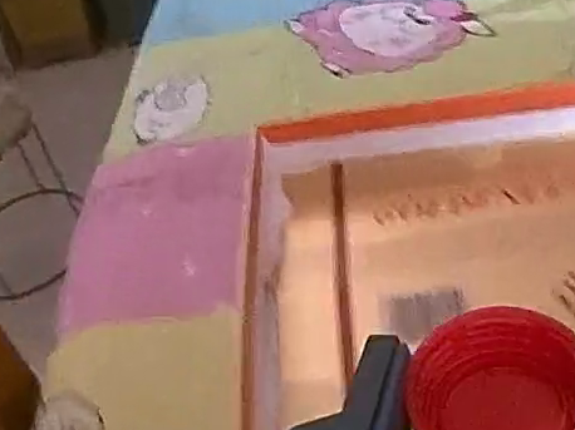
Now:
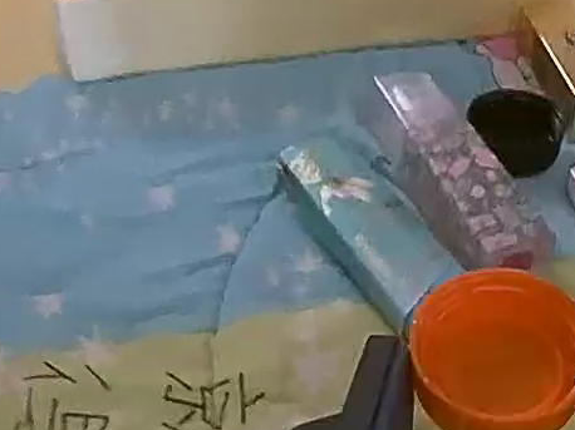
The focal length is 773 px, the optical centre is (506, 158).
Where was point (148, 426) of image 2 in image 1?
out of view
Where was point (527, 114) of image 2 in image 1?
out of view
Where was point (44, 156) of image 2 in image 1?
out of view
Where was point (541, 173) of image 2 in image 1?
out of view
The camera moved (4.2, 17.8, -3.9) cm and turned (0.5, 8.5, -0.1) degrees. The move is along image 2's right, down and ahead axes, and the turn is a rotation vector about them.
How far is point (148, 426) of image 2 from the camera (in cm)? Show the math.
Same point in image 1: out of view, so can't triangulate
Depth by eye ≈ 14.7 cm
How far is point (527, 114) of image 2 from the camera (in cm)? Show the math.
Same point in image 1: out of view, so can't triangulate
Depth by eye ≈ 23.7 cm
